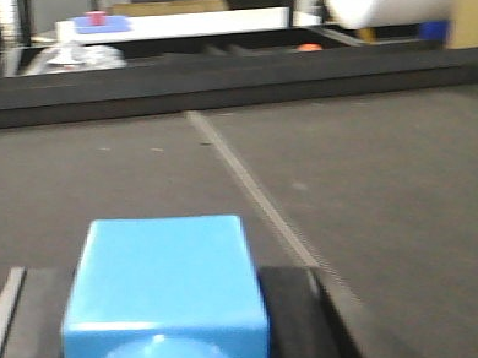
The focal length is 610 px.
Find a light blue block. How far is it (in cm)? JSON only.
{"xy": [166, 321], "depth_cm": 8.6}
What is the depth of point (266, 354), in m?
0.088
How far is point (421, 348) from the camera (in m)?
0.516
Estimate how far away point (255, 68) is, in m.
1.206
